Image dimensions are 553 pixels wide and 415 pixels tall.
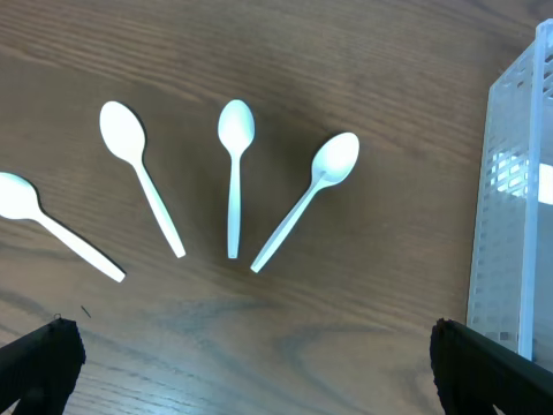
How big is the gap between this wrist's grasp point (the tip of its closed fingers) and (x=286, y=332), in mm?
253

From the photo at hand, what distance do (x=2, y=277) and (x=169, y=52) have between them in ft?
0.912

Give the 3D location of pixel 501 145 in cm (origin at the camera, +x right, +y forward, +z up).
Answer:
(22.0, 37.9, 6.0)

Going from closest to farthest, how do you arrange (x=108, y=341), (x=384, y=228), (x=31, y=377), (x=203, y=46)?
(x=31, y=377) < (x=108, y=341) < (x=384, y=228) < (x=203, y=46)

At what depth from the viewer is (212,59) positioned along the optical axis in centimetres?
40.6

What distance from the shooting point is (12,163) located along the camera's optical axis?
1.129 ft

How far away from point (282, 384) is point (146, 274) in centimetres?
15.4

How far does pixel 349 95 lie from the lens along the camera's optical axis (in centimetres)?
41.5

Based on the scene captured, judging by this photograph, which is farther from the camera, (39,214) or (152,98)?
(152,98)

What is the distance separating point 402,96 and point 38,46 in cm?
40.0

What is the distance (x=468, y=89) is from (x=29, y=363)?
1.582ft

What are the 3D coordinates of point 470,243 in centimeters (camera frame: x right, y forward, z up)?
(19.2, 38.4, -3.6)

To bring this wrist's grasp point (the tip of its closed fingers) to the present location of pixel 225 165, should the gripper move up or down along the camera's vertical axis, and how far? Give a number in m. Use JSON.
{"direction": "up", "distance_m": 0.076}

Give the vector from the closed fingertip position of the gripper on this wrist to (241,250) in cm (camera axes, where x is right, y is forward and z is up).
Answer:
(-2.6, 25.6, -0.7)

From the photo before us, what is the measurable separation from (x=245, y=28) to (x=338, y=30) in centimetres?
10.7

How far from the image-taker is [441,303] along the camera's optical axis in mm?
362

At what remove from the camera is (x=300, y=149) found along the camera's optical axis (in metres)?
0.388

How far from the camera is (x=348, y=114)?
0.408 metres

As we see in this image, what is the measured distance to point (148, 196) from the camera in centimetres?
35.0

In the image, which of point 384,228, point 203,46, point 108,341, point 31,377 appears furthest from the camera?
point 203,46

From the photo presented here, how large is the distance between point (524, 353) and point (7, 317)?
40.8 cm

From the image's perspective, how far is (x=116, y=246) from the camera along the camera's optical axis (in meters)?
0.336

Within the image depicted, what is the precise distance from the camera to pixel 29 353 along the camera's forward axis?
72 millimetres

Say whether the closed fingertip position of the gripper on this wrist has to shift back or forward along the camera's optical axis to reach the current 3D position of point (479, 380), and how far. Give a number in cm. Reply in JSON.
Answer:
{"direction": "back", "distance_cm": 1.7}

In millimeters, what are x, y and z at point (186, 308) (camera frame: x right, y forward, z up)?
(-81, 330, -90)
